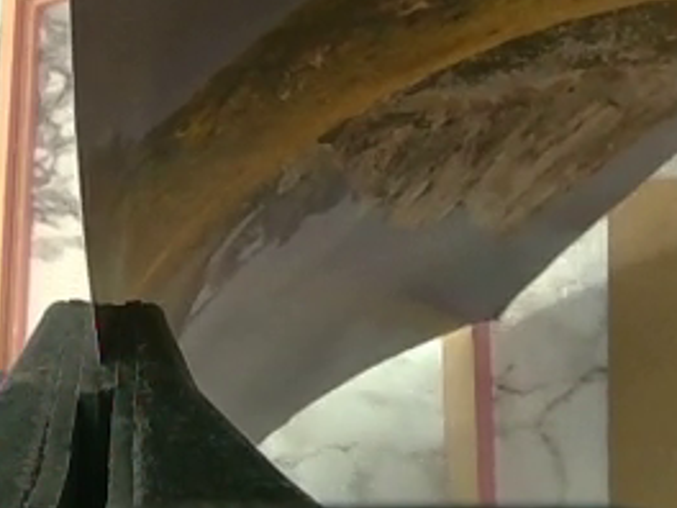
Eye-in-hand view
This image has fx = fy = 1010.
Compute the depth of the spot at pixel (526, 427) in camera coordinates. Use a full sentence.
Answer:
The distance between the lens and the spot at pixel (526, 427) is 0.481 metres.
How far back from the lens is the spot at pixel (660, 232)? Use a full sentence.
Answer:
The depth at the spot at pixel (660, 232) is 0.460 metres.
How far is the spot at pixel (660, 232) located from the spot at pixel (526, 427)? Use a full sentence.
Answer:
Measured in 3D, the distance from the spot at pixel (660, 232) to the spot at pixel (526, 427) is 0.104 metres.
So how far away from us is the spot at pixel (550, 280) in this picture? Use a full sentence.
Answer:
From the viewpoint of this photo, the spot at pixel (550, 280) is 0.482 metres away.
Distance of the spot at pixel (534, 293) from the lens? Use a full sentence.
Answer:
Measured from the camera, the spot at pixel (534, 293) is 0.486 metres away.
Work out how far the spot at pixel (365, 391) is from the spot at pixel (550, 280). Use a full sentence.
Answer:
The spot at pixel (365, 391) and the spot at pixel (550, 280) sit about 0.107 metres from each other.
